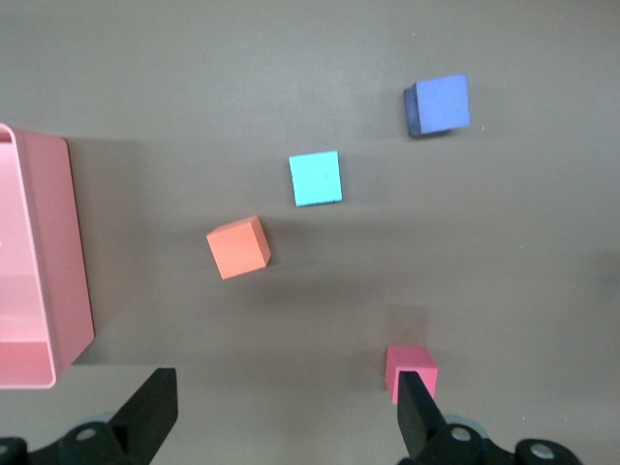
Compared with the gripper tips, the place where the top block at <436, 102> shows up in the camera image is higher.
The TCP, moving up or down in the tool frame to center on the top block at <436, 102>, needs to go 0.194 m up.
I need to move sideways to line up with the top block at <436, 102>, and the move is 0.153 m right.
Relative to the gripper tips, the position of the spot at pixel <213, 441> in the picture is lower.
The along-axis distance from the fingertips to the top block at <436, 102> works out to 0.288 m.
